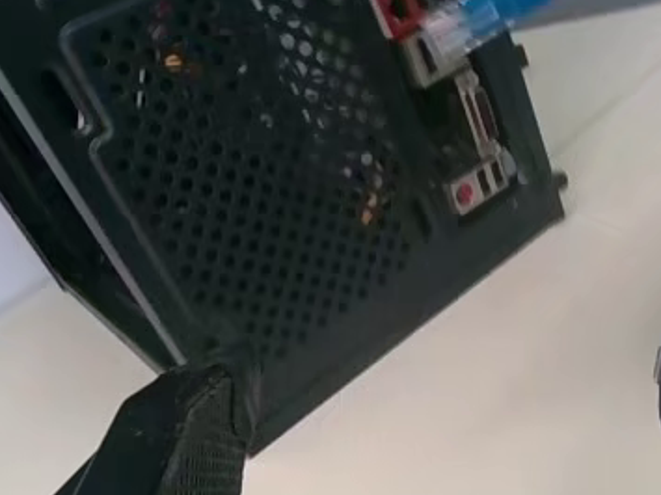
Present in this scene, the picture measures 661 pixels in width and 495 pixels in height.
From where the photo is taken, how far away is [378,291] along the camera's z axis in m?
0.300

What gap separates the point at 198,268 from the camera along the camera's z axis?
262mm

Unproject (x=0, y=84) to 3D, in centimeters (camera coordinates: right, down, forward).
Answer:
(-10.0, -4.9, 23.7)

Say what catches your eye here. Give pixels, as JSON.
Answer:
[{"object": "mesh grille", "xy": [250, 172]}]

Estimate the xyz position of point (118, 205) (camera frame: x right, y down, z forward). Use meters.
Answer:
(-0.069, -0.013, 0.248)

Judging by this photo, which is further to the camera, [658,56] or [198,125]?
[658,56]

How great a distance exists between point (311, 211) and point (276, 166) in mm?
22

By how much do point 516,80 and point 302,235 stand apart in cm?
11.9

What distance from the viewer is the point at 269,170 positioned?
27.5 cm

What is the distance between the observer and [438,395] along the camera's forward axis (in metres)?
0.268

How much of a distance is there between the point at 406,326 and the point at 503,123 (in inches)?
3.85

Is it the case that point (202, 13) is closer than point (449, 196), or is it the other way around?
point (202, 13)

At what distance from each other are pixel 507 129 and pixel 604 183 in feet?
0.230

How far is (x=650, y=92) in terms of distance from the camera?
0.421m

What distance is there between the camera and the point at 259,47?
0.266 meters

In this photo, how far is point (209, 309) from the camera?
26.6 centimetres

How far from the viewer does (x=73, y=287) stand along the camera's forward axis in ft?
1.705

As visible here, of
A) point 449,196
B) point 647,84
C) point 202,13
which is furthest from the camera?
point 647,84
